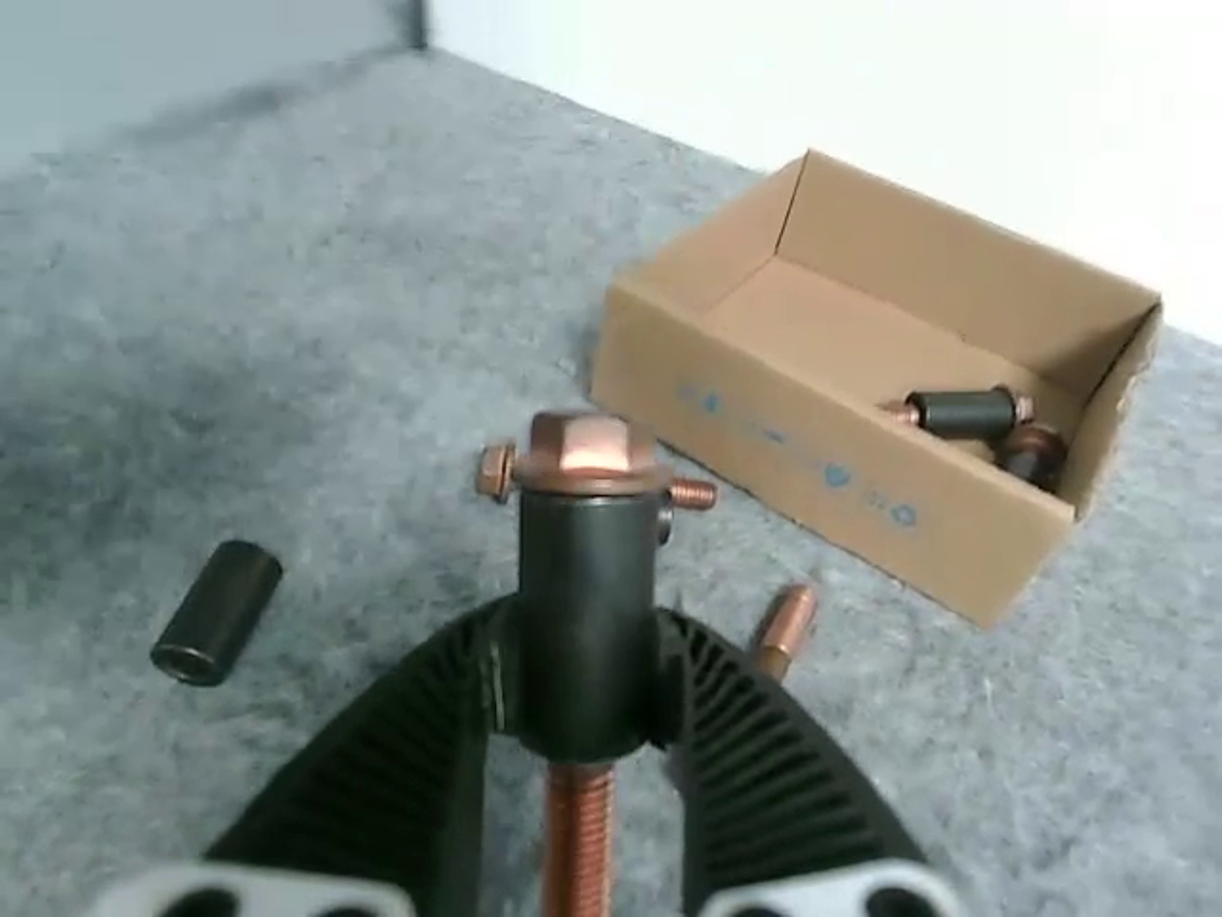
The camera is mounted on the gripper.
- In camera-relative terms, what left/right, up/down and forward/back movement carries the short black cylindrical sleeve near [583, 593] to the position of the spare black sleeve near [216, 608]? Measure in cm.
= left: 9.6, down: 2.0, forward: 10.5
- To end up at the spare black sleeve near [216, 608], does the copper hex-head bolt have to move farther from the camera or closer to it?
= farther
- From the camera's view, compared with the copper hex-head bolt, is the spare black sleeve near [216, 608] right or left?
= left
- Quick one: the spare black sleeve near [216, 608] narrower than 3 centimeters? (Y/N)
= Y
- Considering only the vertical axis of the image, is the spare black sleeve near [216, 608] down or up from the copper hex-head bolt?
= down
